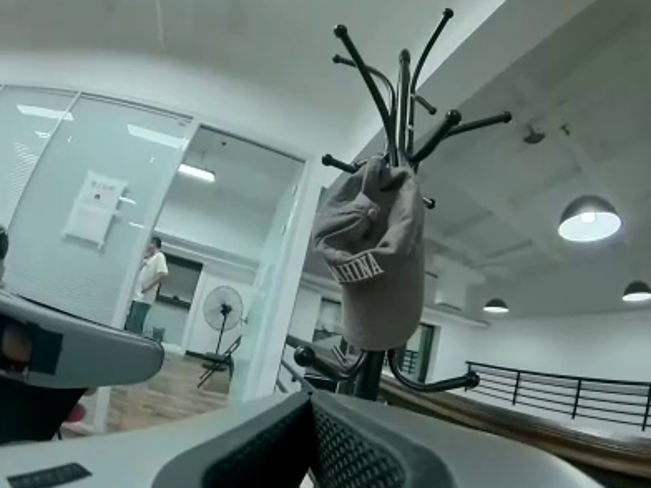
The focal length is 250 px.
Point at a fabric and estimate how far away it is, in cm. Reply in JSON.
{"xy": [369, 218], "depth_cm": 30.1}
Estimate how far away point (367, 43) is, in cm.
171.8
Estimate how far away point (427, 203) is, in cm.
46.6
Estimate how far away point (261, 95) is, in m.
1.835
